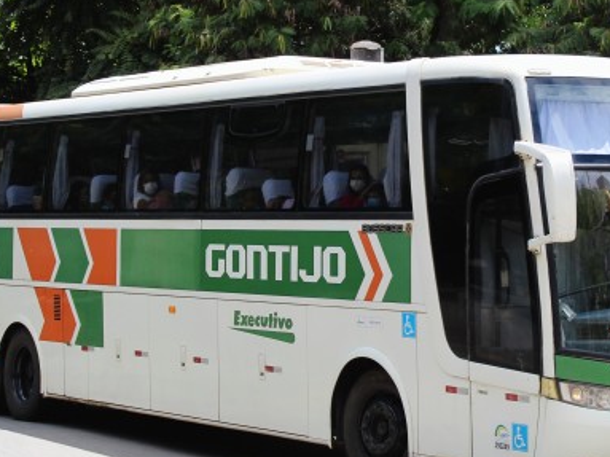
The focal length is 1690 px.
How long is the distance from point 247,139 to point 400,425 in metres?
3.43

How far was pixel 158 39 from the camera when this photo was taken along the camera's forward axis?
24377mm

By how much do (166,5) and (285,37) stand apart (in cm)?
264

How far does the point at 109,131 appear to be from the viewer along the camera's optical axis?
18.1 meters

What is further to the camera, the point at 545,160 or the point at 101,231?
the point at 101,231

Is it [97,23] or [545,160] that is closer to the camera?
[545,160]

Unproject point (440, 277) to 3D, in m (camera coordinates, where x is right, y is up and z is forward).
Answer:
(1.07, -0.39, 13.25)

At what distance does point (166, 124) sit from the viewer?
17.1 meters

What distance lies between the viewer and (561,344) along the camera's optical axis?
39.9ft

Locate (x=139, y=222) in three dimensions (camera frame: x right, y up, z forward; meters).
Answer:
(-1.69, 0.06, 17.32)

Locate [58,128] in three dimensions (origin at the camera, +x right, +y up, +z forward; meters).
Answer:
(-2.78, 1.13, 19.17)

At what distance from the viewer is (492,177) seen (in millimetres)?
12744

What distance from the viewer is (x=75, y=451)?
16638 millimetres

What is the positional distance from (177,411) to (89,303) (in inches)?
82.2

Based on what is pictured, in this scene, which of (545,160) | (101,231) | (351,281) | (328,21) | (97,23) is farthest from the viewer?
(97,23)

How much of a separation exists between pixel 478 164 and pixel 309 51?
9.83 m

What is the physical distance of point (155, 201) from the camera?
56.2 ft

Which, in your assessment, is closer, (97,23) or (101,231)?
(101,231)

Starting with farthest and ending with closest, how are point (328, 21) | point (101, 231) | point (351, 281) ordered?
point (328, 21)
point (101, 231)
point (351, 281)

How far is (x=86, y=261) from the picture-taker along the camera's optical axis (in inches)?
722

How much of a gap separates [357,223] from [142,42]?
1192 cm

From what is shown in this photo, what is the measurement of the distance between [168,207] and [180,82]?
136 centimetres

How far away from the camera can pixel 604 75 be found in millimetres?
12917
